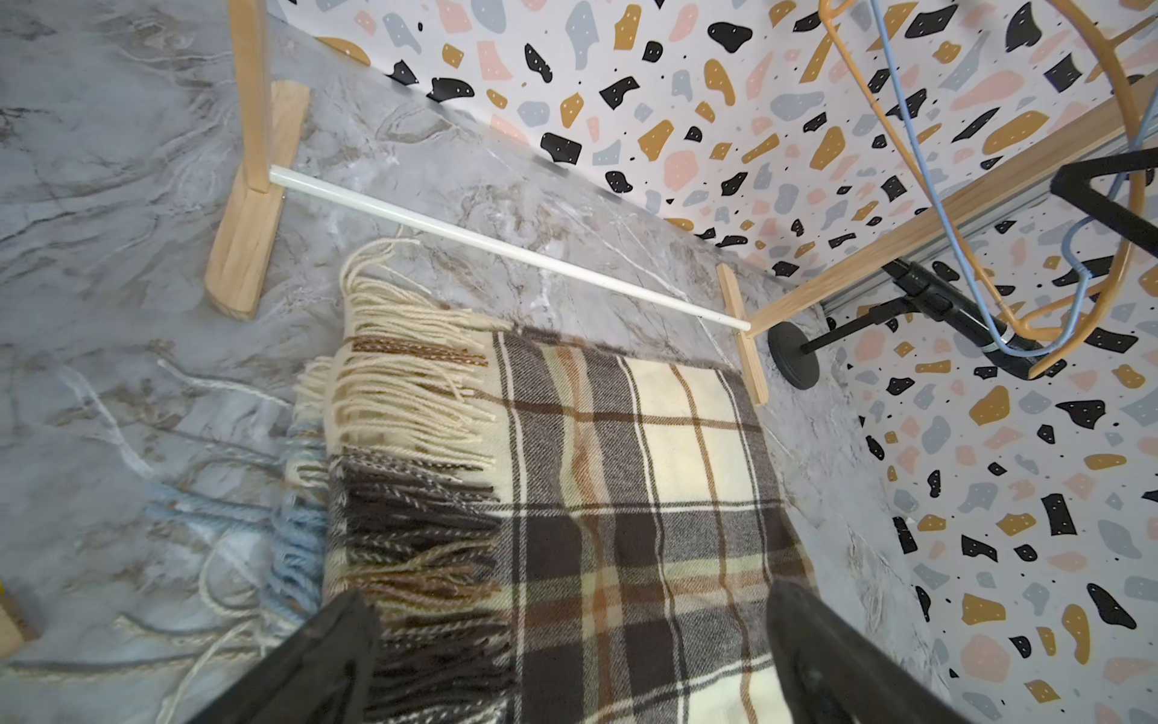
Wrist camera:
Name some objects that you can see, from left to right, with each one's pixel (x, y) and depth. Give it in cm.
1. brown plaid blanket: [538, 527]; 29.2 cm
2. black stand: [794, 355]; 64.7 cm
3. wooden garment rack: [1026, 165]; 36.7 cm

